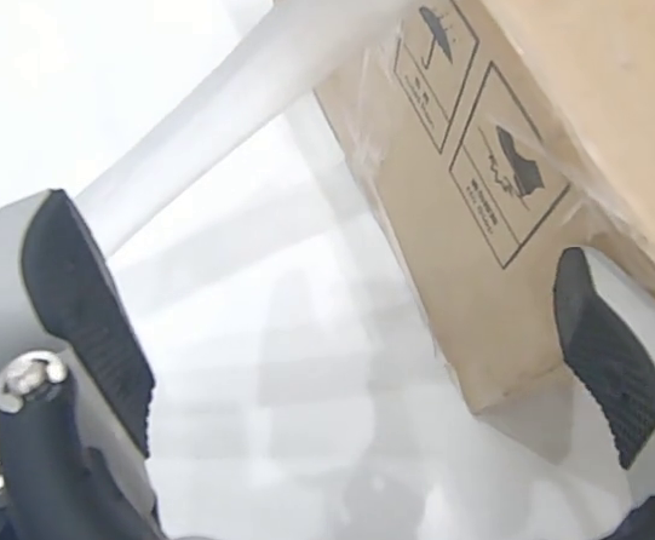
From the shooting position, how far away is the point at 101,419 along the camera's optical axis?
0.089 metres

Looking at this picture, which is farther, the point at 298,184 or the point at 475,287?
the point at 298,184

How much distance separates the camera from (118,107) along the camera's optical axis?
0.289 meters

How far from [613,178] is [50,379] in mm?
94

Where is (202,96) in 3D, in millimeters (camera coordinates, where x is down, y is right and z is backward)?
(-44, -31, -145)

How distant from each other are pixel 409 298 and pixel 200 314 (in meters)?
0.091

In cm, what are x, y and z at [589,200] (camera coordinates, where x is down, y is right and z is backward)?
(-1.3, 4.8, -10.3)

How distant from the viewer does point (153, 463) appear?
235 mm

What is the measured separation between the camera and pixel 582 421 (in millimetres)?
240

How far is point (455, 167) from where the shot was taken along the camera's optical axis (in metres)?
0.156

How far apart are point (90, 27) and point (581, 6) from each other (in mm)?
275

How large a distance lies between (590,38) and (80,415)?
0.113 metres

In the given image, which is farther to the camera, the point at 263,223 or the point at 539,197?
the point at 263,223

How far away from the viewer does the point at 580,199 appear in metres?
0.106

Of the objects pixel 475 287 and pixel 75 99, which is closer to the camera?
pixel 475 287

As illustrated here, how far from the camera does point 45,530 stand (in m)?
0.069

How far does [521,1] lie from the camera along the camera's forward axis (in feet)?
0.368
